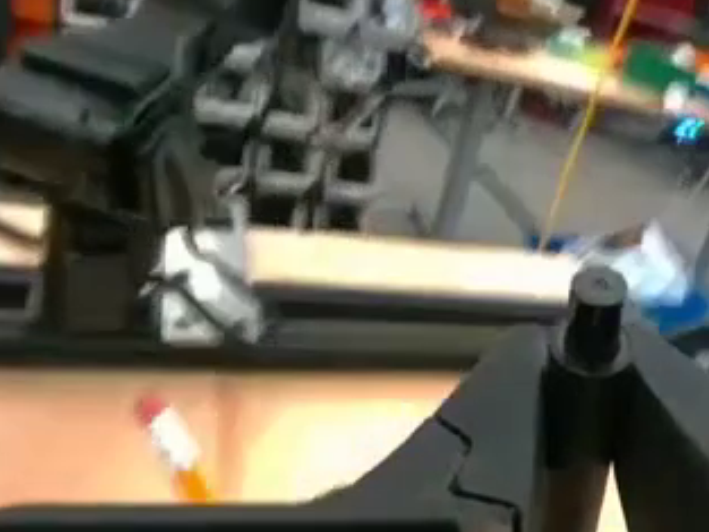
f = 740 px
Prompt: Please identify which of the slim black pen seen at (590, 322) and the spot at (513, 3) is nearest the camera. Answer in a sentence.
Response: Between the spot at (513, 3) and the slim black pen seen at (590, 322), the nearer to the camera turns out to be the slim black pen seen at (590, 322).

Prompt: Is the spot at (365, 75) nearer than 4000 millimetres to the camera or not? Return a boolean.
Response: true

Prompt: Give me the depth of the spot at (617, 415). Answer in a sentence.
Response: From the viewpoint of this photo, the spot at (617, 415) is 89 millimetres away.

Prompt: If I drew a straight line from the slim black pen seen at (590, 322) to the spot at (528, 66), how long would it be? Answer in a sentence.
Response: The slim black pen seen at (590, 322) and the spot at (528, 66) sit about 2137 millimetres from each other.

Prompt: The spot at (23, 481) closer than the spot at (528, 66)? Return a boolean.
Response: true

